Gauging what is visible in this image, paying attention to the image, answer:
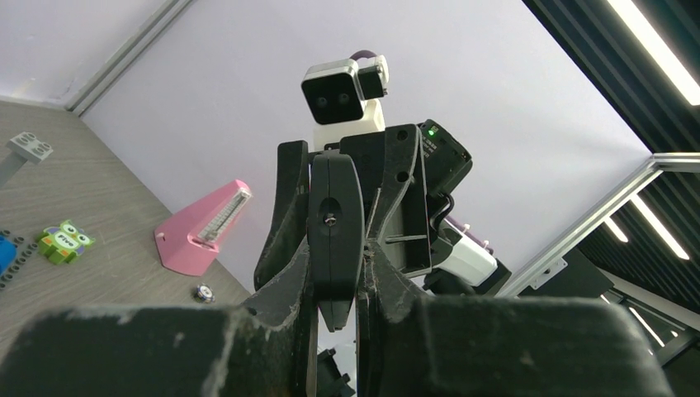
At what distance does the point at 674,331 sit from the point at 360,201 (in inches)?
212.67

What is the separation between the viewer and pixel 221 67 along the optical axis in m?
0.827

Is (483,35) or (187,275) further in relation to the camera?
(483,35)

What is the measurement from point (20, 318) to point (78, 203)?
259mm

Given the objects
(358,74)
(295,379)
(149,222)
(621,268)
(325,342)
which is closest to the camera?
(295,379)

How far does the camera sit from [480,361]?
0.031 m

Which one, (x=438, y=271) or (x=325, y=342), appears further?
(x=325, y=342)

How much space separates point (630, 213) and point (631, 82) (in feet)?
5.360

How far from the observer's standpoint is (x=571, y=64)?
2.717 ft

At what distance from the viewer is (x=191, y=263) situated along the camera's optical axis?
27.11 inches

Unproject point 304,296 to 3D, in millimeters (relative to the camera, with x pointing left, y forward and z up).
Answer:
(11, 86, -23)

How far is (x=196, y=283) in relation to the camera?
2.302ft

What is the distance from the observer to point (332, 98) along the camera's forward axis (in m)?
0.270

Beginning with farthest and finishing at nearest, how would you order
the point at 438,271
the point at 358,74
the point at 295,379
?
1. the point at 438,271
2. the point at 358,74
3. the point at 295,379

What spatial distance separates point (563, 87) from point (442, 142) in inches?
27.68

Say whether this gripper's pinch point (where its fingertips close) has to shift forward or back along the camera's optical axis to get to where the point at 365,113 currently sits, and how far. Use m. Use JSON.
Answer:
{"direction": "forward", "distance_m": 0.129}

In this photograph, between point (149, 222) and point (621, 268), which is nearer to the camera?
point (149, 222)

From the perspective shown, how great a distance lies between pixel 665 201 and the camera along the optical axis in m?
2.899

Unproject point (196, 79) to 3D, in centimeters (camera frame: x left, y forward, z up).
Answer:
(36.0, 83.0, 28.0)

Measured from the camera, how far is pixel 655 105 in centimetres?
225.9

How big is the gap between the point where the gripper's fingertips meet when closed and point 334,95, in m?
0.154

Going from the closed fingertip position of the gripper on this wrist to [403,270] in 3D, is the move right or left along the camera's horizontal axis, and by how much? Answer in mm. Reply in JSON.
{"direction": "right", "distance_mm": 37}

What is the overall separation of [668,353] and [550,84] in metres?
4.655

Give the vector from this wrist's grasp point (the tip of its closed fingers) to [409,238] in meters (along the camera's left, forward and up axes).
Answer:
(-0.041, 0.081, -0.007)

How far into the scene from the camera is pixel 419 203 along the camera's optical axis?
0.239 meters

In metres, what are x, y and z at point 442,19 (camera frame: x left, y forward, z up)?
(-0.212, 0.817, 0.414)

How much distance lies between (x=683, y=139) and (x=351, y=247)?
3.071 meters
